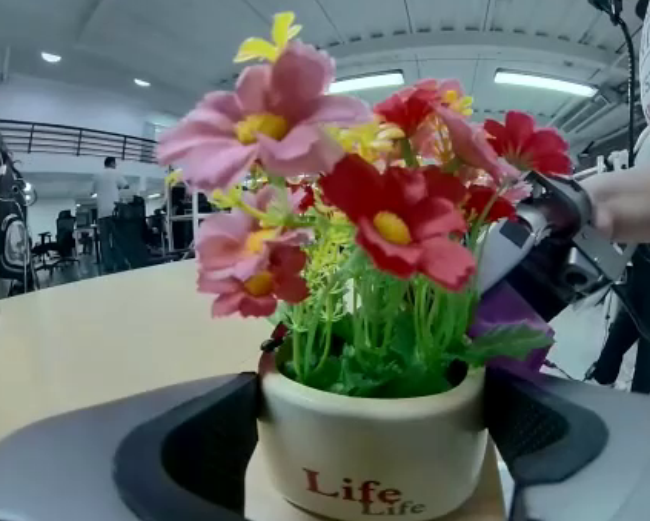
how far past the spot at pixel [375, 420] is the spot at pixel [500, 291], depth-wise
Something like 0.045 m.

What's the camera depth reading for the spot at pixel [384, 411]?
Somewhere near 0.069 m.

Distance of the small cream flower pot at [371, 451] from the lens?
The small cream flower pot at [371, 451] sits about 0.070 m away.

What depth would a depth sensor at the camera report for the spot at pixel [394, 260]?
I'd say 0.062 m.

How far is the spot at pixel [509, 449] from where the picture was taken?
Estimated at 0.065 m.

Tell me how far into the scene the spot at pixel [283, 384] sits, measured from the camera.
I'd say 0.089 m.

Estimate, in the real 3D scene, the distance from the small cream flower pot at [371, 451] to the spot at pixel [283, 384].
About 0.042 m, straight-line.

